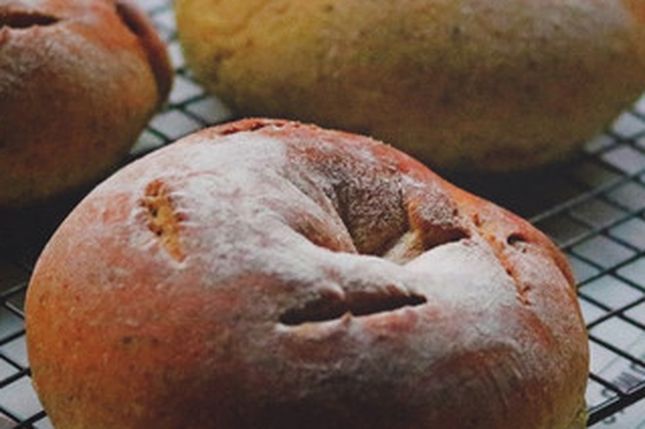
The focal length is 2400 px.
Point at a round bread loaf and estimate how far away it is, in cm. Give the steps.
Location: (304, 334)
Opposite edges: (25, 306), (587, 367)
Apparent size = √((587 − 25)² + (367 − 306)²) = 565 px
True size ≈ 10.1 cm
Depth = focal length × true size / apparent size = 2400 × 10.1 / 565 = 42.9 cm
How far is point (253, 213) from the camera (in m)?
0.440
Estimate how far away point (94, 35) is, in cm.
51.0
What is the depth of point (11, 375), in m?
0.471
